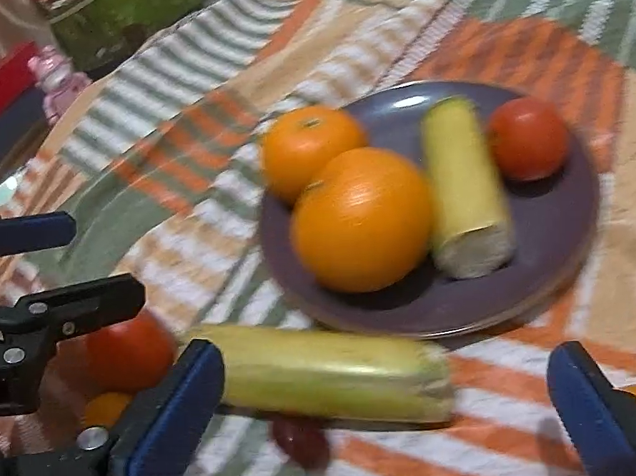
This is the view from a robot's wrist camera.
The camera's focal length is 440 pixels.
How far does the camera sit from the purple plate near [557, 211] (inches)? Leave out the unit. 8.5
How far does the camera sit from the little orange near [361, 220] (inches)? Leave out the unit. 7.0
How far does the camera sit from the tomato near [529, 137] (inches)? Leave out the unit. 8.4
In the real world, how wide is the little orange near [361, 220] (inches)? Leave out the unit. 2.5
